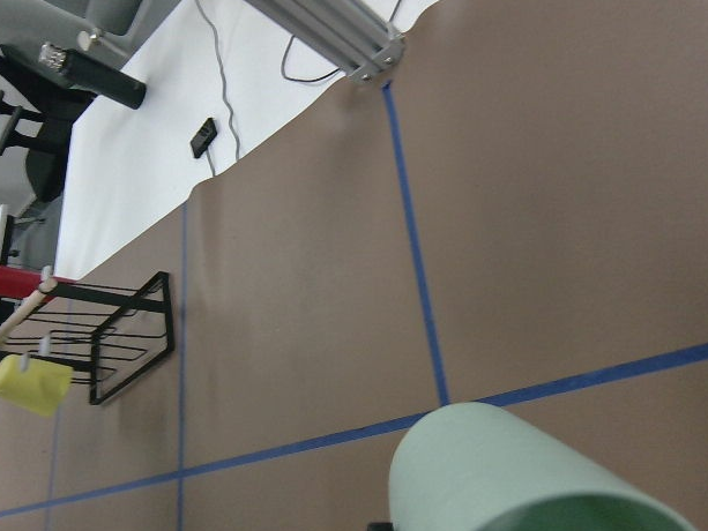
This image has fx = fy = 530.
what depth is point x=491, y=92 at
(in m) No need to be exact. 0.49 metres
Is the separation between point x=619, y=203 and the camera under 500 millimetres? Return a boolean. true
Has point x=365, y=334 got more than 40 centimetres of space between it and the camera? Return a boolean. true
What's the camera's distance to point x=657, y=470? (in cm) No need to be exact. 34 centimetres
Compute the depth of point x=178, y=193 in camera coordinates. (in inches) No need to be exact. 42 inches
